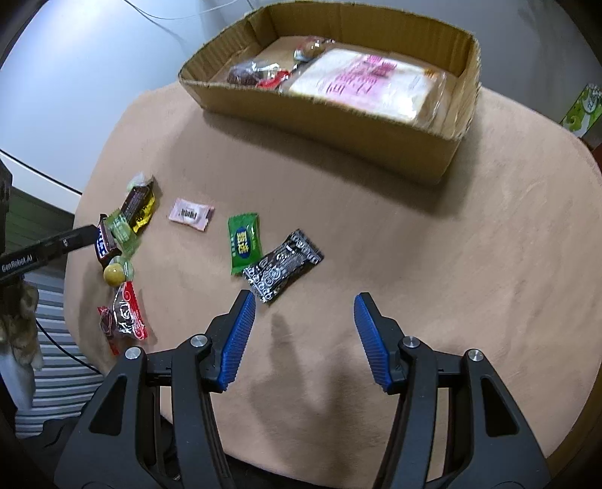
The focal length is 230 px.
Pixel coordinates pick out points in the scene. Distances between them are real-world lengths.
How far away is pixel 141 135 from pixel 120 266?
0.645 ft

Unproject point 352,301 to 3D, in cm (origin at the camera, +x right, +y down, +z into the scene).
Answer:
(3.2, 4.2, 14.5)

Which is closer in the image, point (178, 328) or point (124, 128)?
point (178, 328)

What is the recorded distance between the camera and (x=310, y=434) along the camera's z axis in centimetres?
12.4

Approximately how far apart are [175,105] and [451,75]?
34.5 cm

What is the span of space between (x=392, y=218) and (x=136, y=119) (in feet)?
1.335

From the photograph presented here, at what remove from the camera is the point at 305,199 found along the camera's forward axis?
170 mm

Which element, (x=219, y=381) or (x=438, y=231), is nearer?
(x=219, y=381)

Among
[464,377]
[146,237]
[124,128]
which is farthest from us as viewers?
[124,128]

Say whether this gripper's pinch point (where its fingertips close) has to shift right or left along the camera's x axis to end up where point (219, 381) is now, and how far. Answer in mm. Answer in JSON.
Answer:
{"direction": "left", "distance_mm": 29}

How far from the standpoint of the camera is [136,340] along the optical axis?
0.173 meters

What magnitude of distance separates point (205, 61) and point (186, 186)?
5.81 inches

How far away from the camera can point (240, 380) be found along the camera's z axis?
145 mm

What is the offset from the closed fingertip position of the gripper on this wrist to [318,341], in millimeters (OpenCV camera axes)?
(9, 32, 13)

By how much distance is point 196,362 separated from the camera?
0.063 m

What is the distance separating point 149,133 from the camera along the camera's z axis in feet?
0.817

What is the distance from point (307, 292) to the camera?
0.500 ft

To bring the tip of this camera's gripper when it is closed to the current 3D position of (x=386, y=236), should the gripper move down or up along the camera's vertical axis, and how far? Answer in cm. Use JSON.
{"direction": "up", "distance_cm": 3.7}

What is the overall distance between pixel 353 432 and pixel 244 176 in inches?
8.62

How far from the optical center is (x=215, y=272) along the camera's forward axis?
0.171m

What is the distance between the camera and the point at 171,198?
203 mm

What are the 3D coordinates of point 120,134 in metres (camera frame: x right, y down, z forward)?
(-0.320, -0.182, 0.283)

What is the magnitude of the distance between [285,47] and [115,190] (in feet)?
0.964

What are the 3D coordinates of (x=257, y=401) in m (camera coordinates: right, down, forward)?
(-0.034, 0.122, 0.138)

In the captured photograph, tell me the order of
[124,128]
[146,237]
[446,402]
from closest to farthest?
[446,402]
[146,237]
[124,128]

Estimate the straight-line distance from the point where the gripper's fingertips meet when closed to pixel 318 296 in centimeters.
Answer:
2.3

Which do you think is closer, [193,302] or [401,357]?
[401,357]
